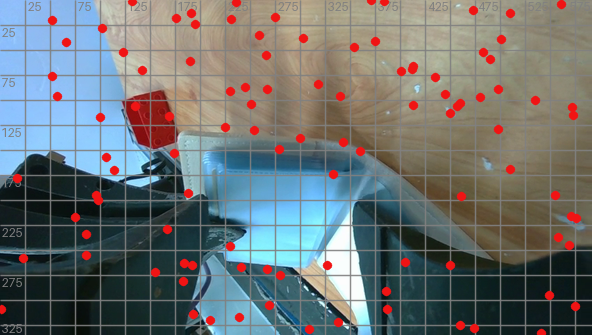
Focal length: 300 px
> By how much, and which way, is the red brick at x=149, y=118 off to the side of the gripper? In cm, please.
16.0 left
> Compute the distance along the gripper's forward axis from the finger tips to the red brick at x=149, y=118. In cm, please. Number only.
17.8
